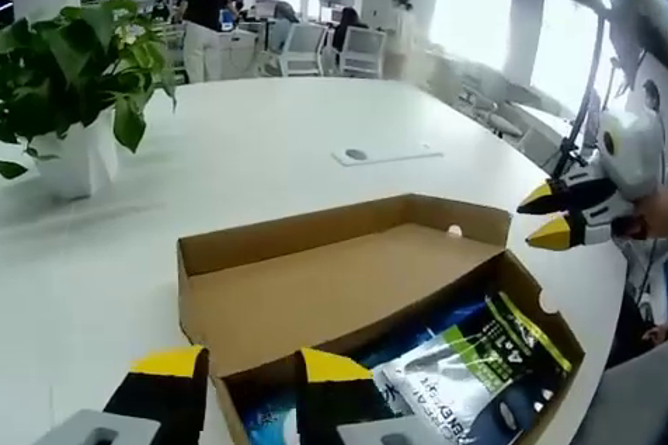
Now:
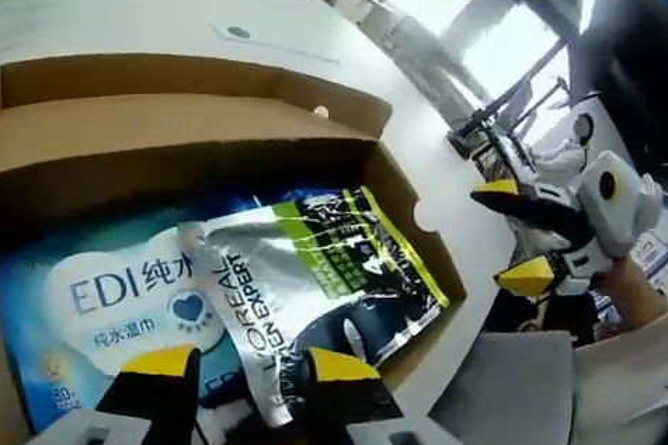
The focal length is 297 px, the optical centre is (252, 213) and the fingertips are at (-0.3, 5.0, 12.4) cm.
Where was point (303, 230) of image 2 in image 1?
[466, 346]
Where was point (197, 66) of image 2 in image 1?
[346, 215]
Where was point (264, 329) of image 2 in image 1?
[450, 425]
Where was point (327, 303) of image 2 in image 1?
[489, 396]
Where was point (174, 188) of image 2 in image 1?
[377, 340]
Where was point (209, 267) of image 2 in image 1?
[409, 391]
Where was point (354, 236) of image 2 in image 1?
[500, 337]
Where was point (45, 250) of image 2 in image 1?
[279, 401]
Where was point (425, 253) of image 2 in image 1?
[551, 331]
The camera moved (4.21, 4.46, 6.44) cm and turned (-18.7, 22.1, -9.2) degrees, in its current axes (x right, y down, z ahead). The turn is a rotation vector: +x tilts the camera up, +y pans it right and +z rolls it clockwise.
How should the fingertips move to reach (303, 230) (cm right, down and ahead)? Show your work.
In image 1: (466, 346)
Lens distortion: too large to triangulate
Depth ≈ 18.6 cm
Right of the camera = (x − centre x) × depth / focal length = (303 − 252) × 18.6 / 297 = 3.2 cm
Down from the camera = (y − centre y) × depth / focal length = (230 − 213) × 18.6 / 297 = 1.1 cm
From the fingertips = (right, down, depth) − fingertips = (3.2, 1.1, 18.6) − (-0.3, 5.0, 12.4) = (3.5, -3.9, 6.2) cm
Would the fingertips close on that exact spot? no
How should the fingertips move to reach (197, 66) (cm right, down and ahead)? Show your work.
In image 1: (346, 215)
Lens distortion: too large to triangulate
Depth ≈ 26.2 cm
Right of the camera ≈ -5.4 cm
Down from the camera ≈ -14.4 cm
From the fingertips = (right, down, depth) − fingertips = (-5.4, -14.4, 26.2) − (-0.3, 5.0, 12.4) = (-5.1, -19.4, 13.8) cm
Would the fingertips close on that exact spot? no
